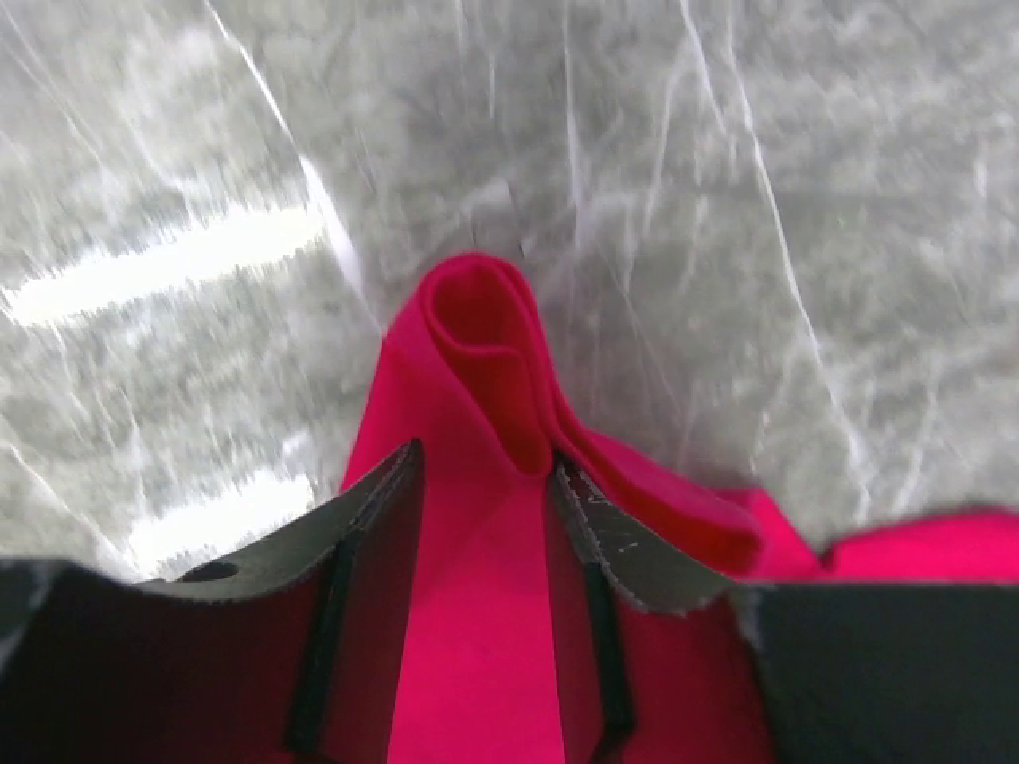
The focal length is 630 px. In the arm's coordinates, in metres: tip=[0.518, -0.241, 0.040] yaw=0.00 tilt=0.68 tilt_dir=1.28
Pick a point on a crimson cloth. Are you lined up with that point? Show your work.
Crimson cloth: at (465, 382)
Spot straight below the gripper: (474, 444)
Offset right in the picture ≈ -0.002 m
Offset up in the picture ≈ 0.017 m
Picture right, in the arm's axes = (cos(yaw), sin(yaw)) = (cos(0.00), sin(0.00)) = (1.000, 0.000)
Picture up, in the arm's axes = (-sin(yaw), cos(yaw)) = (0.000, 1.000)
Move = offset right * picture right + offset up * picture up = -0.002 * (1.000, 0.000) + 0.017 * (0.000, 1.000) = (-0.002, 0.017) m
New position = tip + move = (0.518, -0.241) + (-0.002, 0.017) = (0.516, -0.224) m
Length of the move = sqrt((-0.002)^2 + 0.017^2) = 0.017 m
Lined up (within 0.02 m)? 0.017 < 0.02, so yes
